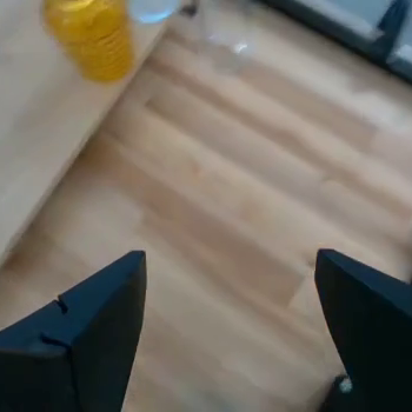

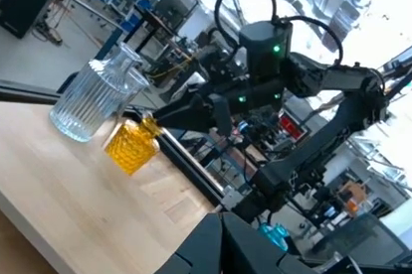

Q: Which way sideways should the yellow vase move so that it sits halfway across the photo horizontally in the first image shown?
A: right
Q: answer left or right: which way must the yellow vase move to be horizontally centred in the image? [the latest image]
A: right
